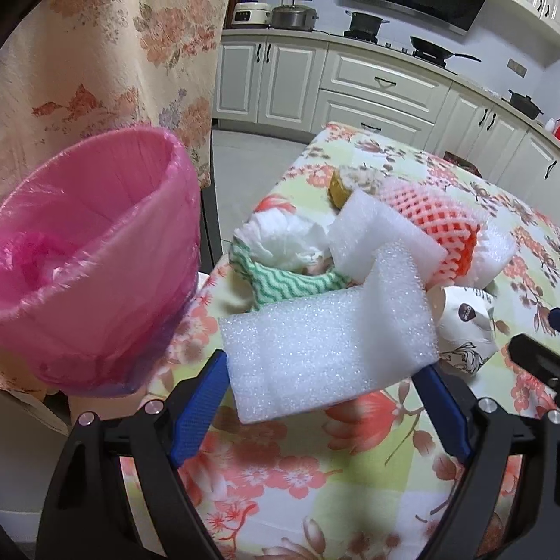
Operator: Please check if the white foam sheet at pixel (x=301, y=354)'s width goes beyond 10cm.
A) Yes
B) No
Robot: B)
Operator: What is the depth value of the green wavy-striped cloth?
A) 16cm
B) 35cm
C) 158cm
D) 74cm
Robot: A)
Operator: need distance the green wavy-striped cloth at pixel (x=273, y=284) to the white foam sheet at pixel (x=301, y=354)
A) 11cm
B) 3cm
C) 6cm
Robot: C)
